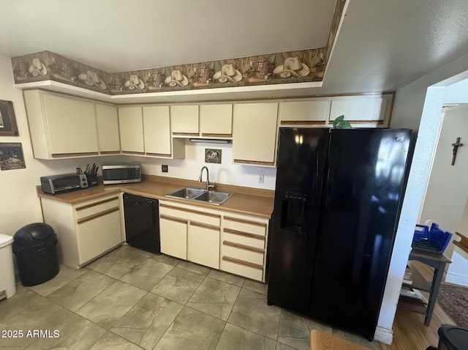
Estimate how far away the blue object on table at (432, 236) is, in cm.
178.6
